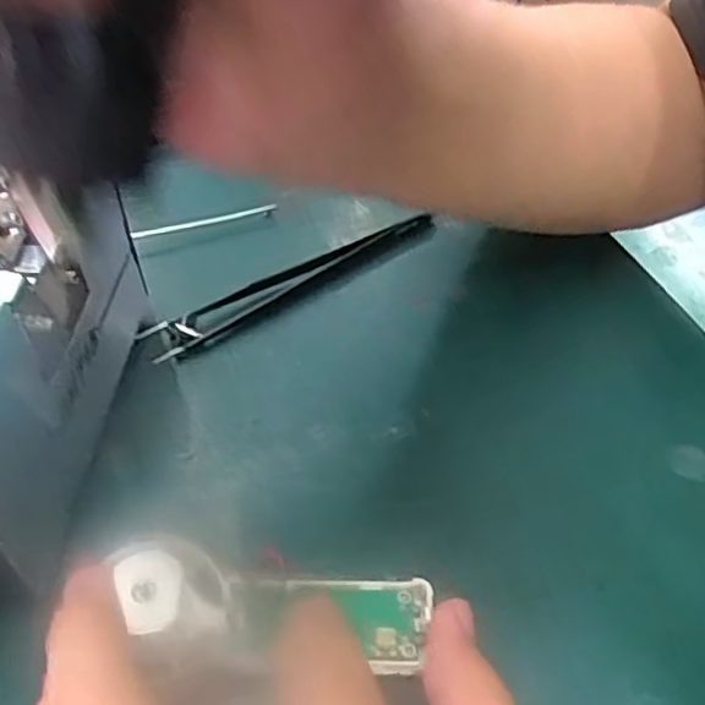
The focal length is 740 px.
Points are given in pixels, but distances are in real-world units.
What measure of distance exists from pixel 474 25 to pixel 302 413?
133 mm

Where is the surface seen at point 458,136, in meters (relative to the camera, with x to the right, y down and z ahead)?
(0.029, -0.059, 0.204)

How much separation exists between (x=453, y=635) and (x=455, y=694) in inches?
0.62

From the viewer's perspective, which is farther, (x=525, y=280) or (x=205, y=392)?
(x=525, y=280)

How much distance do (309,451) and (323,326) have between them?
60mm

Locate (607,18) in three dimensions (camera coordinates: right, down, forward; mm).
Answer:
(100, -130, 290)

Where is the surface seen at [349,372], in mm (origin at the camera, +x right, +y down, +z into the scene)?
(-1, 7, 274)

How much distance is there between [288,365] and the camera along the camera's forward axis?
0.273 m

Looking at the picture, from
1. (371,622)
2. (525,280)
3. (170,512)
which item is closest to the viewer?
(371,622)

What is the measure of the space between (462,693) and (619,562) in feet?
0.249

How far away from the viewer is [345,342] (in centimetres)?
28.5

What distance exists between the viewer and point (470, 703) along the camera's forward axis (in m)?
0.175

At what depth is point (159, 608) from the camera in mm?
180

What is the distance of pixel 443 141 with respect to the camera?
20.2 centimetres

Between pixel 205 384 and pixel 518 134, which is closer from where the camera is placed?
pixel 518 134

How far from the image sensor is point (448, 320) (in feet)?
0.967

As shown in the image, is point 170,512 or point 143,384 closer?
point 170,512

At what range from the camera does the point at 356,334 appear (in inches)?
11.33

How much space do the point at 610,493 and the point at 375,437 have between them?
0.078m

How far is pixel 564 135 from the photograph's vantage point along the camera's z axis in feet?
0.783

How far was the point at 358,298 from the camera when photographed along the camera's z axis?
0.298m

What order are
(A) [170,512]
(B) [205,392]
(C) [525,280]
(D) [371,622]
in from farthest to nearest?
(C) [525,280] > (B) [205,392] > (A) [170,512] > (D) [371,622]
